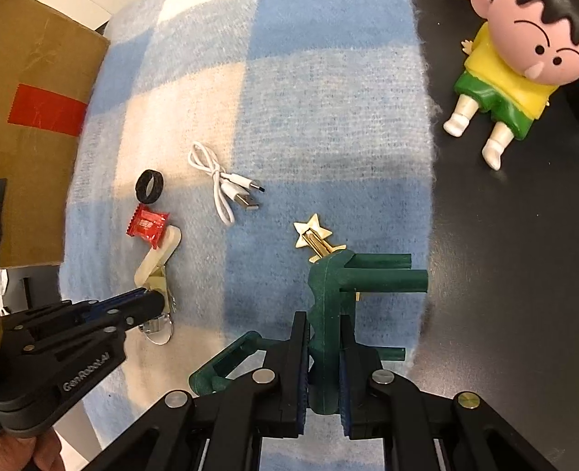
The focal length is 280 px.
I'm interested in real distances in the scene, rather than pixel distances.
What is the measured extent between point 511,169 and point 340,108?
119 mm

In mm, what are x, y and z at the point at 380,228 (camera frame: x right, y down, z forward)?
(53, -5, 160)

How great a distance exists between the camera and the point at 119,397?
0.24 meters

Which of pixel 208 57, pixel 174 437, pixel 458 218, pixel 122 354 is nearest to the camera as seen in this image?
pixel 174 437

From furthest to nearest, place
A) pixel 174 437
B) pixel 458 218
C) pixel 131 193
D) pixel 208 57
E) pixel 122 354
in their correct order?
pixel 131 193
pixel 208 57
pixel 458 218
pixel 122 354
pixel 174 437

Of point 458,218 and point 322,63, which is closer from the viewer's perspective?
point 458,218

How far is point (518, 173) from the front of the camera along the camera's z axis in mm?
134

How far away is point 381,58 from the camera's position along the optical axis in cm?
15.9

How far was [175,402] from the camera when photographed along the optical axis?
0.202 ft

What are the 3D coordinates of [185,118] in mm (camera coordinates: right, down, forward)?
(-86, -94, 204)

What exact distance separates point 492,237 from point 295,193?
0.13 m

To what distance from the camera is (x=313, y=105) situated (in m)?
0.17

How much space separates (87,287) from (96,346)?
0.596 feet

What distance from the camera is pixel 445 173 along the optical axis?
0.15m

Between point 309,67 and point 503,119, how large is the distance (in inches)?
5.28

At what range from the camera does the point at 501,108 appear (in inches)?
4.85

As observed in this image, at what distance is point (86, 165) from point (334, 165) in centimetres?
26.5

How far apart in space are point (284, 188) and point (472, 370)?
6.87 inches

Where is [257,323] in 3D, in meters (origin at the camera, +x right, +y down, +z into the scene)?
(-0.023, 0.059, 0.184)

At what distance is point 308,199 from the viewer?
0.568 ft

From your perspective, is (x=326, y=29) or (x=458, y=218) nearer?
(x=458, y=218)

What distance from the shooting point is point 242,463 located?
1.69 inches

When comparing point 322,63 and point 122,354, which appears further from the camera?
point 322,63
